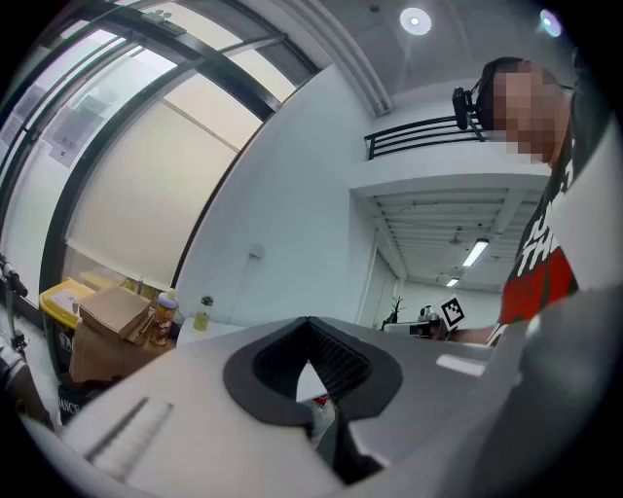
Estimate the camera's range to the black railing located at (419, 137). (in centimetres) 149.2 centimetres
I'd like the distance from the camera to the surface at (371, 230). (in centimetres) 237.2 centimetres
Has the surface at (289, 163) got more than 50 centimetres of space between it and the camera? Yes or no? yes
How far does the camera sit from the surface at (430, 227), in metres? 2.180 metres
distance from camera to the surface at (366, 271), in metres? 2.313 metres
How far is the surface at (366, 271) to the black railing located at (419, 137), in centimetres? 220.6 centimetres
